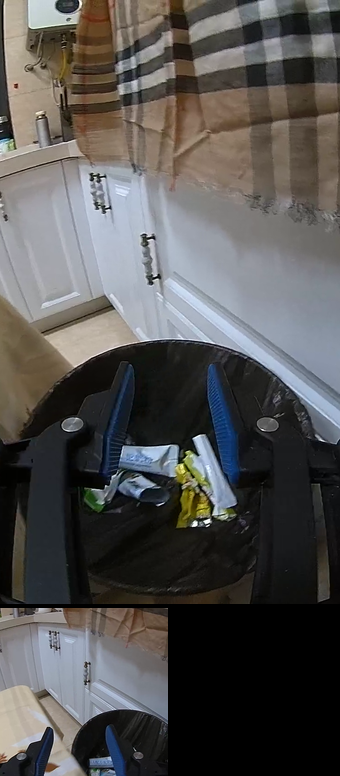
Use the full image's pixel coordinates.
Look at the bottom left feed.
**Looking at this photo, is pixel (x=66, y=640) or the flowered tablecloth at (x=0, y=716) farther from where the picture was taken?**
pixel (x=66, y=640)

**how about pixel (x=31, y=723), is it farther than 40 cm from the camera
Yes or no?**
no

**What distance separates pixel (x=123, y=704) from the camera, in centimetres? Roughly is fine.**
roughly 53 cm

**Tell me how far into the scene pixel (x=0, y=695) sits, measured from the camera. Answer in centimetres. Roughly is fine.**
roughly 30 cm

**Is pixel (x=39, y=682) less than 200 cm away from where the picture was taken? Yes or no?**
yes

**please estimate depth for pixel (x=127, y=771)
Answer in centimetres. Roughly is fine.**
roughly 7 cm

